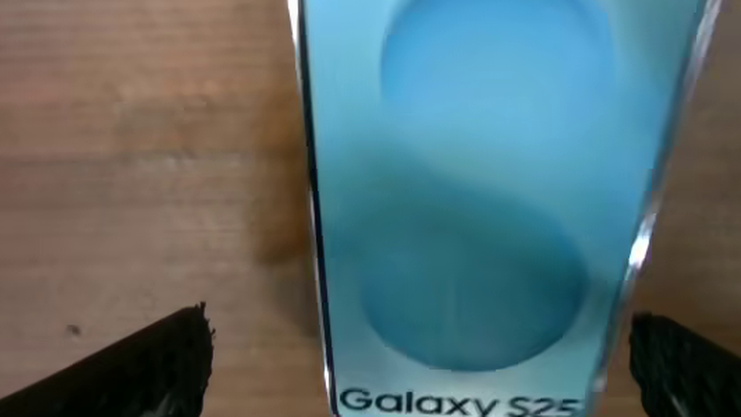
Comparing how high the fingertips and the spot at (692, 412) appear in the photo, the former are higher.
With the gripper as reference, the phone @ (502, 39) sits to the right.
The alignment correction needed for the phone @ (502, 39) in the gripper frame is 0.5 inches right and 2.3 inches up.
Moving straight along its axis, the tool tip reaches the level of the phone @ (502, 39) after 0.4 inches.
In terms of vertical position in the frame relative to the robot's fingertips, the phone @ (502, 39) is further up.
